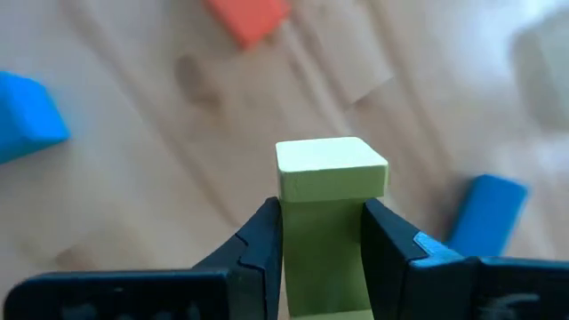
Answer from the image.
Prompt: In this picture, how far from the camera is the spot at (74, 238)? [cm] Round it.
Response: The camera is 15 cm from the spot at (74, 238).

Prompt: Depth check: which is nearer the camera, the spot at (324, 209) or the spot at (373, 135)?
Response: Should be the spot at (324, 209).

Prompt: depth check: the spot at (268, 211) vs the spot at (476, 145), which is farther
Response: I'd go with the spot at (476, 145).

